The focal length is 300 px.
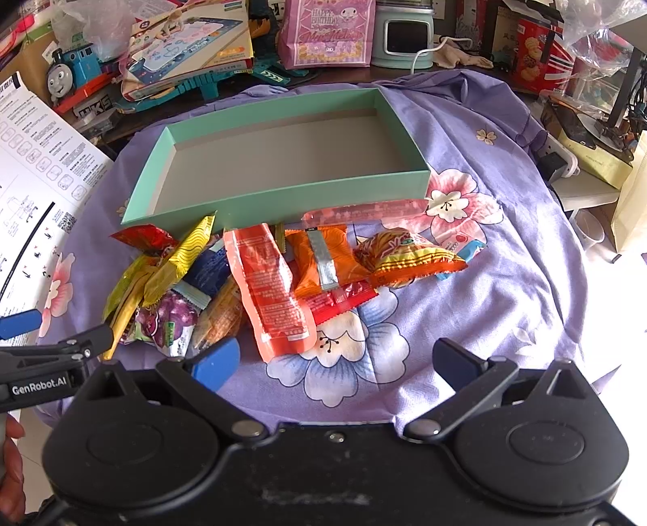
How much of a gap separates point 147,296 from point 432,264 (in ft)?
0.88

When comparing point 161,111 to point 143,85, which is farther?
point 161,111

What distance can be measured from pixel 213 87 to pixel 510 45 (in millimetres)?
884

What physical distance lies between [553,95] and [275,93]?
2.343ft

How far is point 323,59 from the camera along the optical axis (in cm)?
57.8

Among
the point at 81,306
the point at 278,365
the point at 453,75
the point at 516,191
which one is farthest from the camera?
the point at 453,75

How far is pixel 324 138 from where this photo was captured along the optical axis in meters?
0.46

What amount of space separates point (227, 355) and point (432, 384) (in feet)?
0.60

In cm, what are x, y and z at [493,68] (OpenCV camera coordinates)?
(47.6, -59.6, 65.9)

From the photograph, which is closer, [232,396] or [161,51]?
[232,396]

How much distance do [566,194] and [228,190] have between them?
60.3cm

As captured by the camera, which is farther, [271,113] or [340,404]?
[271,113]

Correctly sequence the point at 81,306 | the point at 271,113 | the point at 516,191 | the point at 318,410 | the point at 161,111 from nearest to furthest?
the point at 318,410 < the point at 81,306 < the point at 516,191 < the point at 271,113 < the point at 161,111

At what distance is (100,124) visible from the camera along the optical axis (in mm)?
546

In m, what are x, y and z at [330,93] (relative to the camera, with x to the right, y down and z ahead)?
(-0.007, -0.296, 0.449)

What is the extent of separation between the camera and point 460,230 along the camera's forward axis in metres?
0.34

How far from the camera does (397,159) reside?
41.7 cm

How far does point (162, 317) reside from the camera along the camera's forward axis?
0.26 meters

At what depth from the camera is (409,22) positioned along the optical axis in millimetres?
524

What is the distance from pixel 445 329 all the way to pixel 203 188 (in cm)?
37.7

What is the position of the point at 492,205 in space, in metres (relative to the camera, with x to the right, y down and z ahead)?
(0.216, -0.085, 0.367)

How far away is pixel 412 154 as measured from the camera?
367 mm

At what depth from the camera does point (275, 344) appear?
0.878 ft
